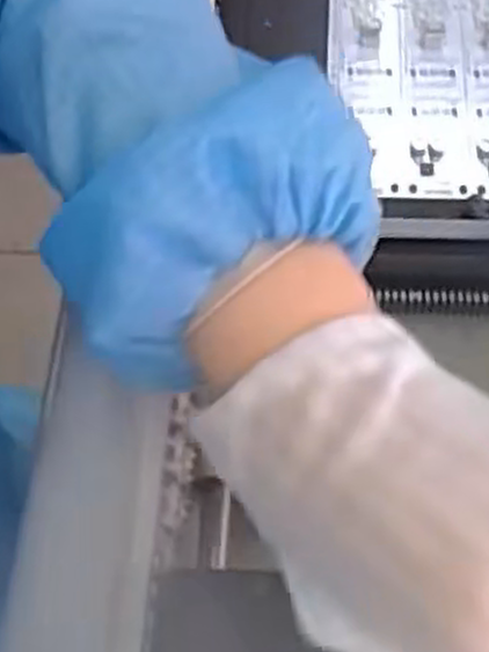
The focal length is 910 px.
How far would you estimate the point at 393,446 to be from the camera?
22.9 cm

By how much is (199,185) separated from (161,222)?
0.01m

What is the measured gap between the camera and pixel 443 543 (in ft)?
0.70

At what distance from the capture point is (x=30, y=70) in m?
0.28

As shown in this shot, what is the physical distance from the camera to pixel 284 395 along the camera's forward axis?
0.24 m

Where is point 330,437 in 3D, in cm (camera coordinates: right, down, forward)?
(2.2, 2.7, 23.3)

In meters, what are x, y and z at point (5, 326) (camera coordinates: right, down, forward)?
(-0.337, -0.005, 1.342)

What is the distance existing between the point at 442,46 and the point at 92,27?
0.21 m

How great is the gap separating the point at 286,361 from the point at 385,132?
0.20m

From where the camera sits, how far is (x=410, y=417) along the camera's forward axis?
9.27 inches

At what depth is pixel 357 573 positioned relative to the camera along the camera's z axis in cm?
22.7

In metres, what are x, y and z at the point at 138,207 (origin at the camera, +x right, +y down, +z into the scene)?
(-0.027, -0.031, 0.234)

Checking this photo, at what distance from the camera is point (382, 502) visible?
22.1cm

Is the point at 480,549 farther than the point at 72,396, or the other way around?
the point at 72,396

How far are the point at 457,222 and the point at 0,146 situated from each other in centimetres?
18.5

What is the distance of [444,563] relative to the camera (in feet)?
0.69

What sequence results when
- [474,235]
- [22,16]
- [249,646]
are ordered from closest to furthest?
[22,16] < [249,646] < [474,235]

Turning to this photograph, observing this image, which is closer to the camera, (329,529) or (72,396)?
(329,529)

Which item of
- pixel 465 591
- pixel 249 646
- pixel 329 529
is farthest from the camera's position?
pixel 249 646

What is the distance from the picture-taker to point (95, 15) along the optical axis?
27.7 centimetres

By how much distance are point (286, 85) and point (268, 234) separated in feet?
0.14

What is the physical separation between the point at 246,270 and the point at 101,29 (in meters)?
0.09
